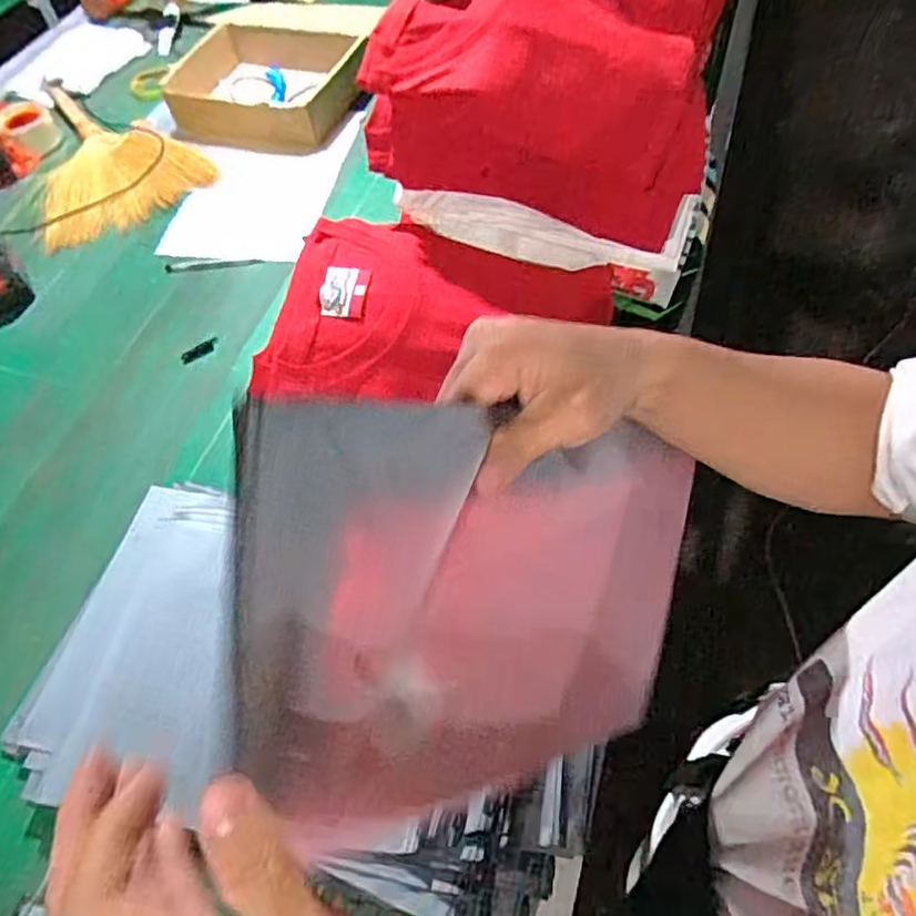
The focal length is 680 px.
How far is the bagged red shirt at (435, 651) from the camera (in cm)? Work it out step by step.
Opposite edges: (233, 616), (668, 616)
Real span ~ 23.3 cm
Span in the image = 668 - 233 = 435 px
Distance = focal length * real span / span in the image = 680 * 23.3 / 435 = 36.4 cm
